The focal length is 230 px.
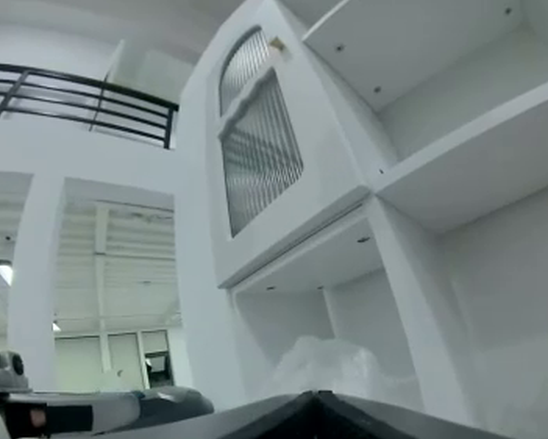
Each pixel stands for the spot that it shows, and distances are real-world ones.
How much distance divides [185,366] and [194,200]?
17.987ft

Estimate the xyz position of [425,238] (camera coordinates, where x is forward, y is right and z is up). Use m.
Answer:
(0.283, 0.207, -0.019)

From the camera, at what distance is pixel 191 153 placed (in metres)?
1.634

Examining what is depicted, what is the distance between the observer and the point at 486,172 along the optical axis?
19.2cm

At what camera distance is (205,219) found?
121.9 cm

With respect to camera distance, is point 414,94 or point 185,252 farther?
point 185,252

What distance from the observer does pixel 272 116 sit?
0.370 metres

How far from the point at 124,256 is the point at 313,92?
305.3 centimetres

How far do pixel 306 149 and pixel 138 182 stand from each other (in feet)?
5.800

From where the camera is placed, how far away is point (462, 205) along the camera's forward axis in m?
0.256

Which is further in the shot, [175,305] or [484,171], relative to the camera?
[175,305]

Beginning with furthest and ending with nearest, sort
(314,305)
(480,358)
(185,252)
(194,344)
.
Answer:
1. (185,252)
2. (194,344)
3. (314,305)
4. (480,358)

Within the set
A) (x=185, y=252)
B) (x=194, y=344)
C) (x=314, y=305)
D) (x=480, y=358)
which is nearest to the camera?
(x=480, y=358)

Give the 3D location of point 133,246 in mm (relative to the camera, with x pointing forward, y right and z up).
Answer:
(2589, -1607, -242)

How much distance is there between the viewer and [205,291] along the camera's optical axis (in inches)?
43.55

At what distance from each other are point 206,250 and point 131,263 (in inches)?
88.41

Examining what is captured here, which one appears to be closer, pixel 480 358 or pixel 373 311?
pixel 480 358

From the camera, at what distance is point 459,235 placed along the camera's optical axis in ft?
1.065

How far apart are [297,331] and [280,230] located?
8.99 inches

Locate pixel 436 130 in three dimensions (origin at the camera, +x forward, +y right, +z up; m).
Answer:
(0.391, 0.301, 0.188)

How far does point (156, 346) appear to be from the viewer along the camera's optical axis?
5138 millimetres

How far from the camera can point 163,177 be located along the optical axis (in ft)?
6.073

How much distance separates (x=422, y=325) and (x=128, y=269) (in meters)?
3.490
